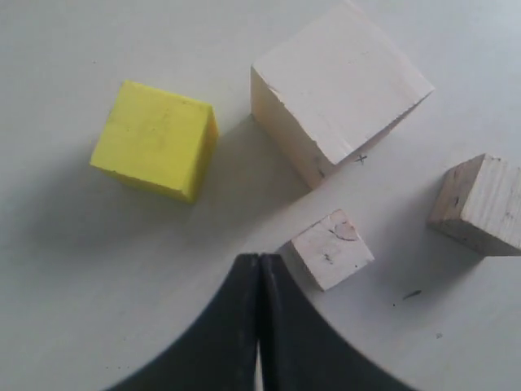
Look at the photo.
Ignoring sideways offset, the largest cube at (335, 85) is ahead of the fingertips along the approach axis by 14.2 centimeters.
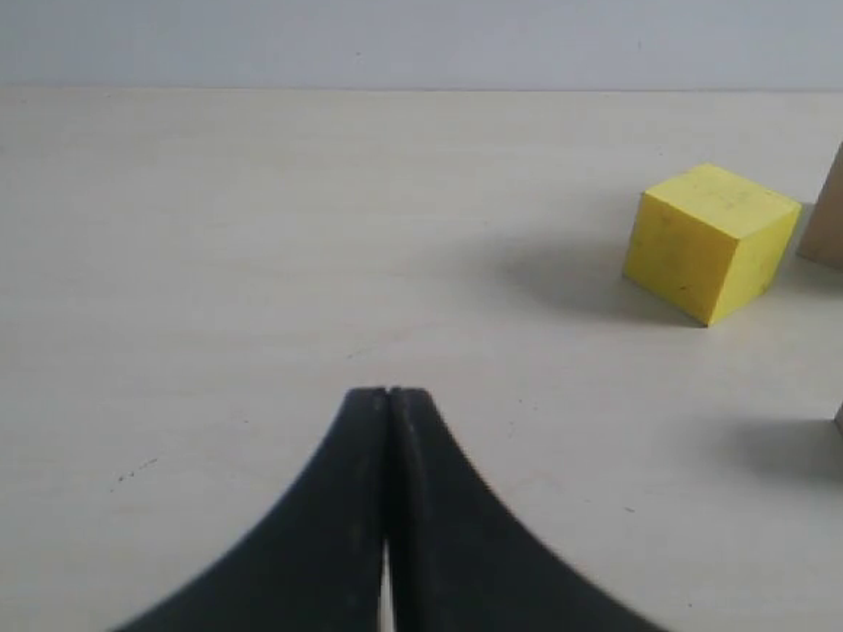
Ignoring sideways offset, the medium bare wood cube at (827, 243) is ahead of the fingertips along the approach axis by 31.3 centimeters.
